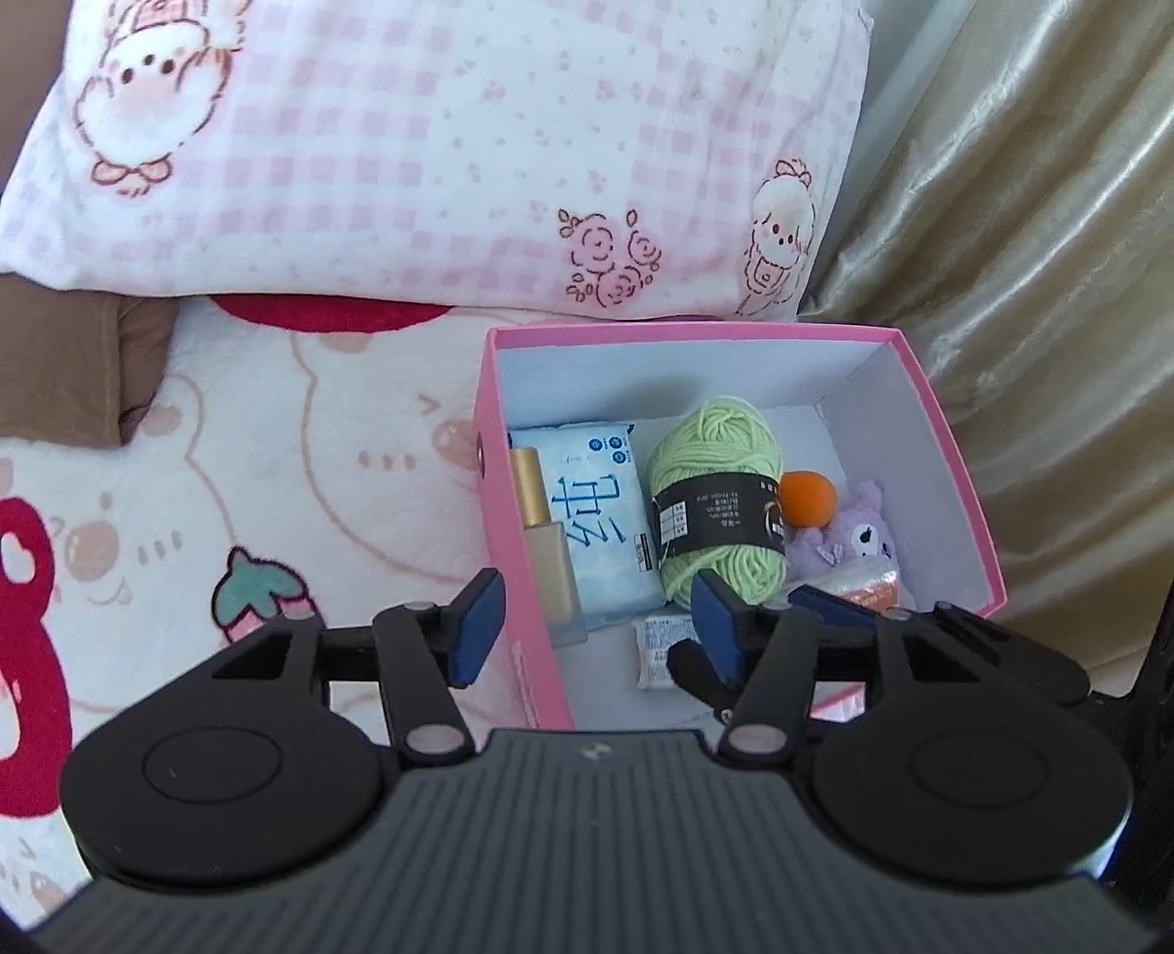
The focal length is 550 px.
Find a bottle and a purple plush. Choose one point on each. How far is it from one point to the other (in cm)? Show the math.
Bottle: pixel (552, 571), depth ≈ 27.4 cm
Purple plush: pixel (858, 531), depth ≈ 34.6 cm
Offset across the image ≈ 20.4 cm
Depth offset = 34.6 − 27.4 = 7.2 cm
Distance = √(offset across the image² + depth offset²) = √(20.4² + 7.2²) = 21.6 cm
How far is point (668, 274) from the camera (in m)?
0.388
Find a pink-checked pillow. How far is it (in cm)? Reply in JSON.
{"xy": [580, 157], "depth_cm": 32.8}
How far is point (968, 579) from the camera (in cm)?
29.8
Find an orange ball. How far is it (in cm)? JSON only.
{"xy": [805, 492], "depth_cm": 35.4}
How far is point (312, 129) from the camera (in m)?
0.235
